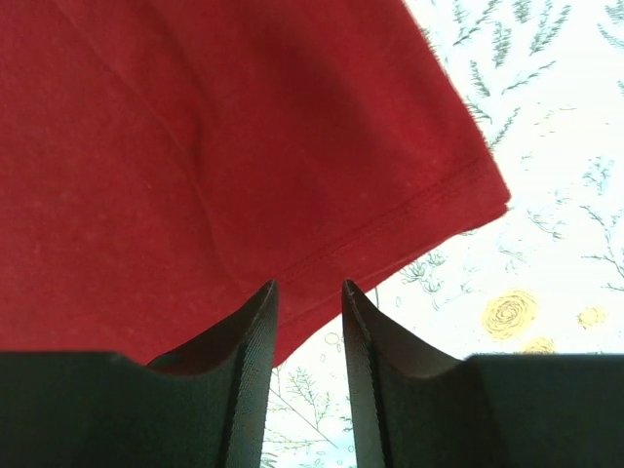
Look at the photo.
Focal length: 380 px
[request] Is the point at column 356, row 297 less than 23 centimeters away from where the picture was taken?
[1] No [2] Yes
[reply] 2
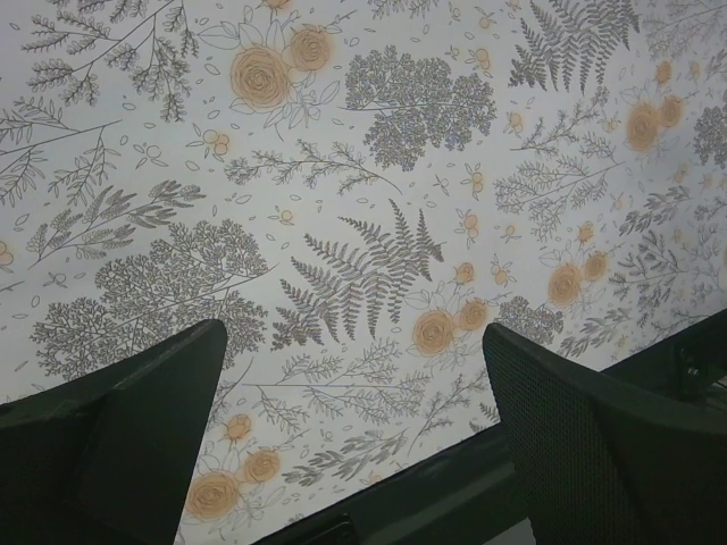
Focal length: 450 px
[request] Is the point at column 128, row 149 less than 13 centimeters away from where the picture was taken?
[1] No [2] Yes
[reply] 1
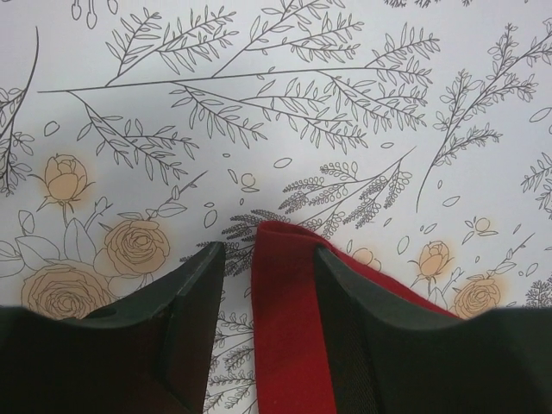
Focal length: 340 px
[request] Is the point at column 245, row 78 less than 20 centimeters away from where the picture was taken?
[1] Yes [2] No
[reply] 1
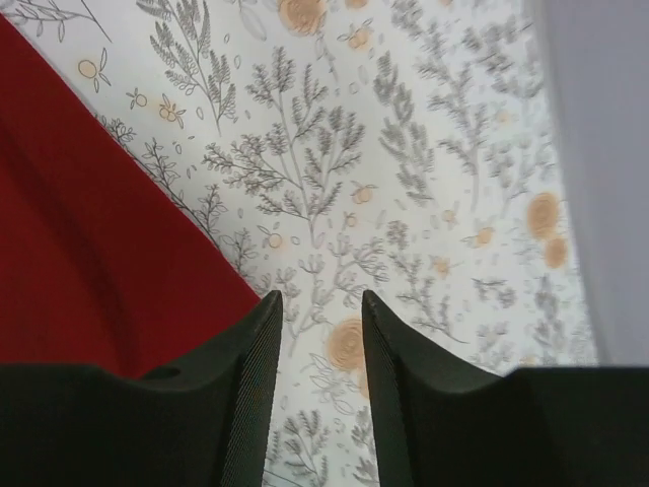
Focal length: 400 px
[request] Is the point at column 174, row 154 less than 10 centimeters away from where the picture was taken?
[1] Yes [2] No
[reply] 2
